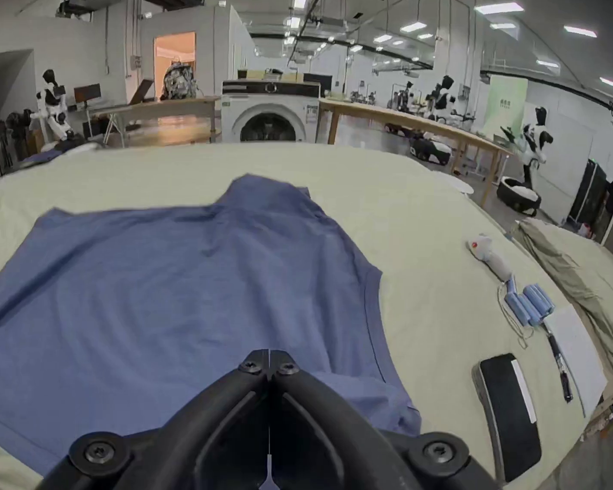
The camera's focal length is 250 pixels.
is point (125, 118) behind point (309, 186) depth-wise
Yes
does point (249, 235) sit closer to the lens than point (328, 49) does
Yes
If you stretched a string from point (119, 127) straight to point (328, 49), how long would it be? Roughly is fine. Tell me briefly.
About 25 feet, straight-line.
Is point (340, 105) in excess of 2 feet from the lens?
Yes
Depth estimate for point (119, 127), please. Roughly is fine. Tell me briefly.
About 5 feet.
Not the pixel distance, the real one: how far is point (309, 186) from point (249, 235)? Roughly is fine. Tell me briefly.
It comes to 1 foot.
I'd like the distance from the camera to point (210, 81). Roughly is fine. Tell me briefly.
Roughly 16 feet from the viewpoint.
